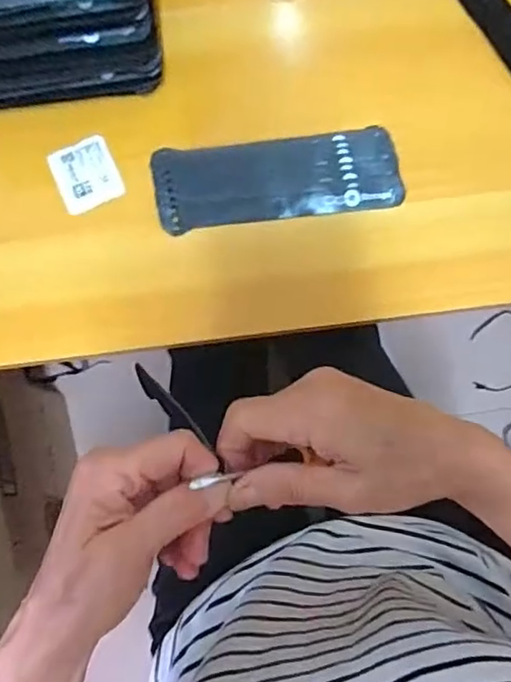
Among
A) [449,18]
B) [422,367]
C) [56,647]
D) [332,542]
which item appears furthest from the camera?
[422,367]

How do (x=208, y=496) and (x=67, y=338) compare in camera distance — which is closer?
(x=208, y=496)

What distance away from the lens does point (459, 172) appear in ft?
1.60

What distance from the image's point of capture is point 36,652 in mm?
248

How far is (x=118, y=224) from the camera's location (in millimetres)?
491

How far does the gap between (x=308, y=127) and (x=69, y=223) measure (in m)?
0.23

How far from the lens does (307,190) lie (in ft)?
1.56

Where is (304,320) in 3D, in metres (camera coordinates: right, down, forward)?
(0.042, -0.017, 0.474)

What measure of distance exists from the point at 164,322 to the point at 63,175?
0.497 ft

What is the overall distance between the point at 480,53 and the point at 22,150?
397 millimetres

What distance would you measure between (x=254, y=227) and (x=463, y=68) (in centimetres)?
23.1

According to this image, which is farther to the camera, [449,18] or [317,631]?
[449,18]

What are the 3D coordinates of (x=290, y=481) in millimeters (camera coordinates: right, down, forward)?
(16, 64, 259)

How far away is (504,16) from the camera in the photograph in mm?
474

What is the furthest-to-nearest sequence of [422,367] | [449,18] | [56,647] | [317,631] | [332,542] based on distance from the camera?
[422,367], [449,18], [332,542], [317,631], [56,647]

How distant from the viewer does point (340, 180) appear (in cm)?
47.1

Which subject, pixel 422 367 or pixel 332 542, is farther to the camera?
pixel 422 367

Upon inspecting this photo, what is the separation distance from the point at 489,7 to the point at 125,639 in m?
0.64

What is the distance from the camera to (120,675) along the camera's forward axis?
51.3 cm

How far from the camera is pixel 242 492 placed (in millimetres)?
258

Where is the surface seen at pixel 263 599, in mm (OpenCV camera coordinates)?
(6, 170, 375)

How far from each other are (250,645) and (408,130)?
16.72 inches

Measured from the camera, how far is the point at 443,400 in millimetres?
945
